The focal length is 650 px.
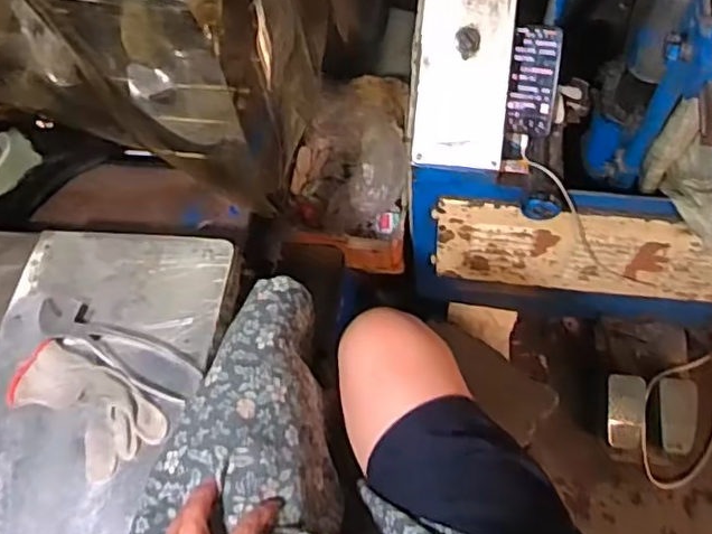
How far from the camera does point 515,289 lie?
1.313 meters

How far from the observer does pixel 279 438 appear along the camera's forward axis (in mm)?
622

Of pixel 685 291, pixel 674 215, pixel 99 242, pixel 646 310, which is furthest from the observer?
pixel 646 310

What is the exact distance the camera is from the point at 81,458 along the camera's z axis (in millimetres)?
678

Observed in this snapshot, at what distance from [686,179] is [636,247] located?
0.538 ft

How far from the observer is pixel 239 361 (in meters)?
0.654

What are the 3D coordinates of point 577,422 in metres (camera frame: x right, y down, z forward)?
(0.462, 0.322, 1.352)

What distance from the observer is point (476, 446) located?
638 millimetres

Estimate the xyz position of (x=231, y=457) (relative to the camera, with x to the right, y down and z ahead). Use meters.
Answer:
(-0.104, 0.162, 0.602)

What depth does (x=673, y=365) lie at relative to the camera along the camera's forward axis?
1356mm

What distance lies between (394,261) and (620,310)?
1.704ft

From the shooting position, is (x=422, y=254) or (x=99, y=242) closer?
(x=99, y=242)

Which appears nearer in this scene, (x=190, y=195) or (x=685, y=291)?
(x=190, y=195)

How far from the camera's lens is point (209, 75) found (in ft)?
2.086

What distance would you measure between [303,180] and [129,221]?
0.539 metres

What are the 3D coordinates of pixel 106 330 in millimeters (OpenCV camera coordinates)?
(-256, 63, 733)

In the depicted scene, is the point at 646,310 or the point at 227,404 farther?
the point at 646,310

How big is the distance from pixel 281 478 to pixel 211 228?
35.3cm

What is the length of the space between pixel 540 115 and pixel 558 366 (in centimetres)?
69.0

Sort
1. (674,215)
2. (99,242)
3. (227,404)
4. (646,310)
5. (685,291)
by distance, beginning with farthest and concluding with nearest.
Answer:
1. (646,310)
2. (685,291)
3. (674,215)
4. (99,242)
5. (227,404)

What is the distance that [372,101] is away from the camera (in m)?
1.292

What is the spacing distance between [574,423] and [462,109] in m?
0.743

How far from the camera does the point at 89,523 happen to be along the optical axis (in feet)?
2.162
